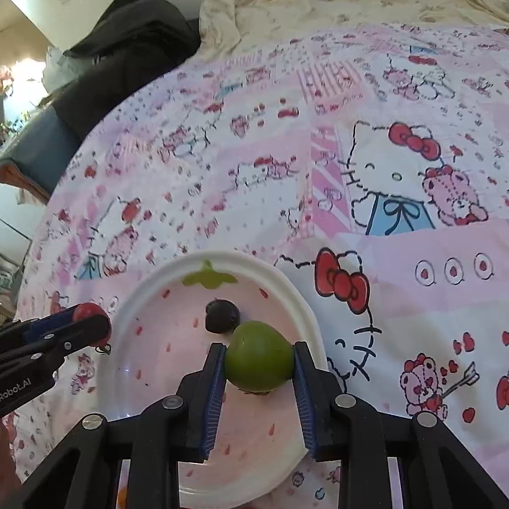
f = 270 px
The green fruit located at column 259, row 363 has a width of 3 cm.
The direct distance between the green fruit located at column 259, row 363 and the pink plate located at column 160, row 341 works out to 15 cm.
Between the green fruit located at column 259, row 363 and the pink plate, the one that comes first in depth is the green fruit.
